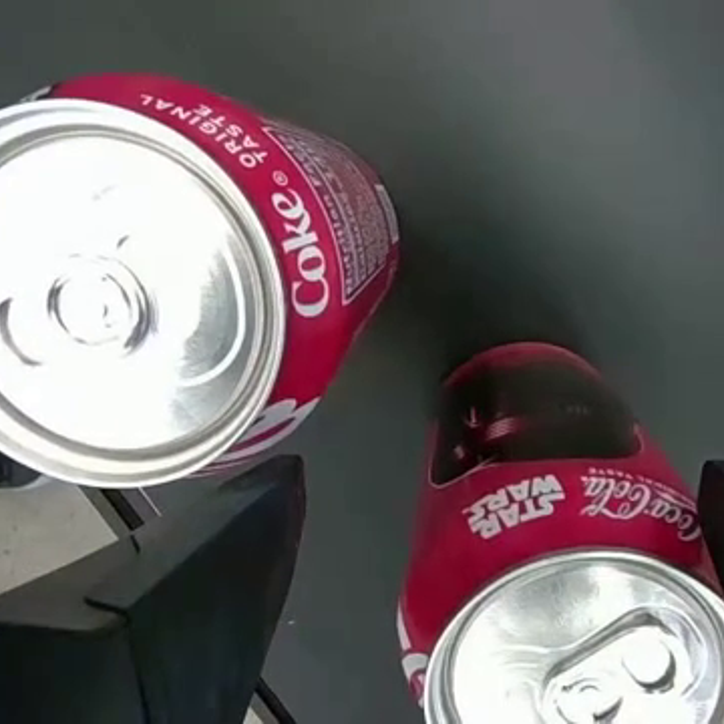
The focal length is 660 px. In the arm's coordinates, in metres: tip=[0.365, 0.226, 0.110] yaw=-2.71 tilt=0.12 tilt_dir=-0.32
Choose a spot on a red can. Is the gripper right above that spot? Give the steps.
Red can: pixel (582, 606)
Spot straight below the gripper: (504, 350)
Offset right in the image ≈ 0.013 m
Offset up in the image ≈ -0.018 m
Image right, in the arm's axes = (cos(yaw), sin(yaw)) = (cos(-2.71), sin(-2.71)) = (-0.908, -0.418)
Image up, in the arm's axes = (-sin(yaw), cos(yaw)) = (0.418, -0.908)
Move = offset right × image right + offset up × image up = 0.013 × (-0.908, -0.418) + (-0.018) × (0.418, -0.908) = (-0.019, 0.011) m
New position = tip + move = (0.365, 0.226) + (-0.019, 0.011) = (0.346, 0.237) m
Distance to move = √((-0.019)² + 0.011²) = 0.022 m
Lined up (within 0.02 m)? 0.022 ≥ 0.02, so no
